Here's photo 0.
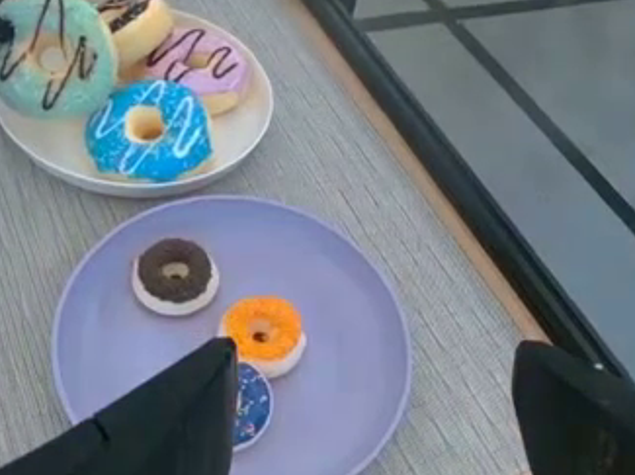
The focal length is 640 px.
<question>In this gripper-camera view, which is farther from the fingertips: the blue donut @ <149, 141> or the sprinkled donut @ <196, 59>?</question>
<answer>sprinkled donut</answer>
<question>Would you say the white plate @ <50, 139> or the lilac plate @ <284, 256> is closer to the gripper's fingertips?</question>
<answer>lilac plate</answer>
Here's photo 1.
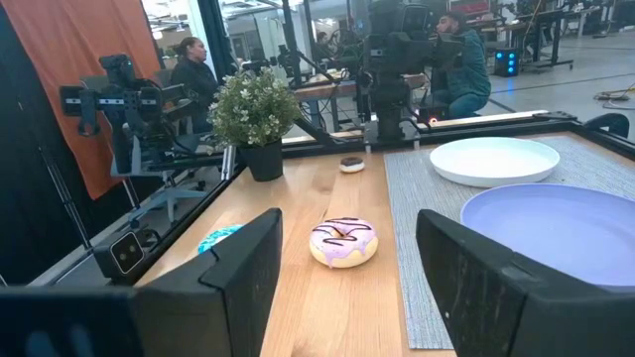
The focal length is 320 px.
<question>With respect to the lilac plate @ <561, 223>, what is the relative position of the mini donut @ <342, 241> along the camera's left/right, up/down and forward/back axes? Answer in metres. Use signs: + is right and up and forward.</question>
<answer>[-0.259, -0.019, -0.004]</answer>
